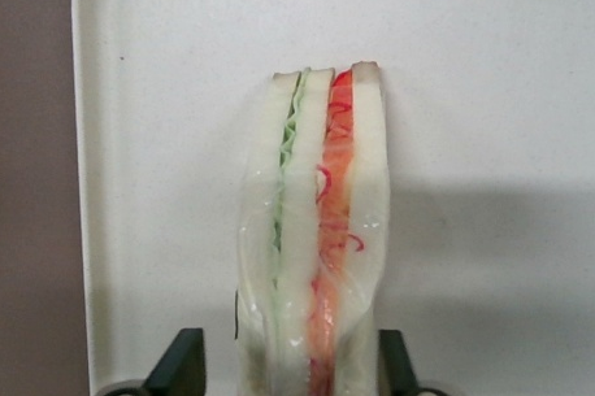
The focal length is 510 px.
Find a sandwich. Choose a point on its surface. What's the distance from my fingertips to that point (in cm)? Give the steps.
Where the fingertips would meet: pixel (293, 351), depth ≈ 16.3 cm
Sandwich: pixel (311, 260), depth ≈ 15.6 cm
Forward = object depth − fingertip depth = 15.6 − 16.3 = -0.7 cm
Right of the fingertips ≈ 0.6 cm
Down from the fingertips ≈ -3.1 cm
Straight-line distance = √(forward² + right² + down²) = √((-0.7)² + 0.6² + (-3.1)²) = 3.2 cm
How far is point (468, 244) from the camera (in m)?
0.23
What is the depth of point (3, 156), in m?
0.24
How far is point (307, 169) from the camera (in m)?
0.17
